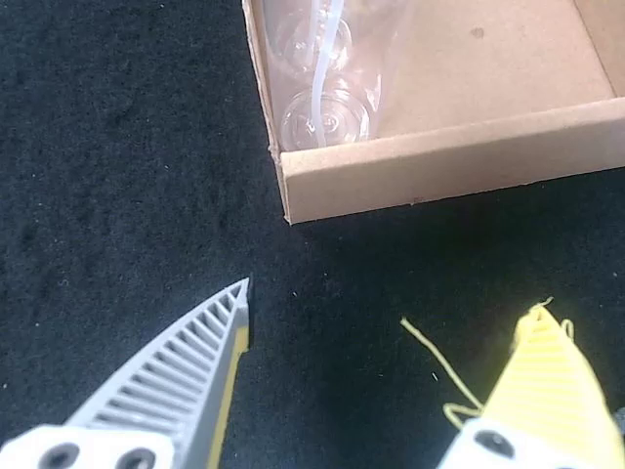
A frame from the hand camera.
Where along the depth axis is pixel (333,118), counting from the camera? Around 0.201 m.
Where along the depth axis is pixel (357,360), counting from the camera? Around 0.165 m.
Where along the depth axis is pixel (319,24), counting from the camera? Around 0.214 m.
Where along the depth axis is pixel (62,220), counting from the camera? Around 0.185 m.
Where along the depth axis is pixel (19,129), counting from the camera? Around 0.200 m.
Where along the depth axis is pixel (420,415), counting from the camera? Around 0.158 m.
